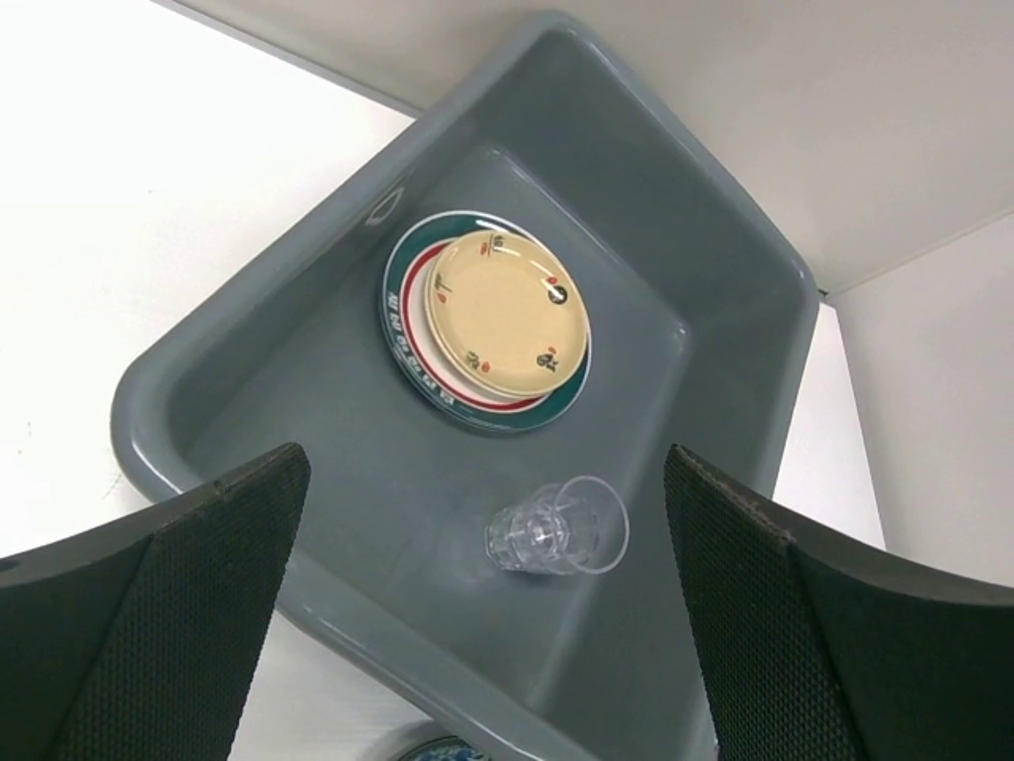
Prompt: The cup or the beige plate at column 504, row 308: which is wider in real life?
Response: the beige plate

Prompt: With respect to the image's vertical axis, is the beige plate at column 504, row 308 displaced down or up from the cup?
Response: up

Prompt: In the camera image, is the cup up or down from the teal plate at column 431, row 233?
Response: down

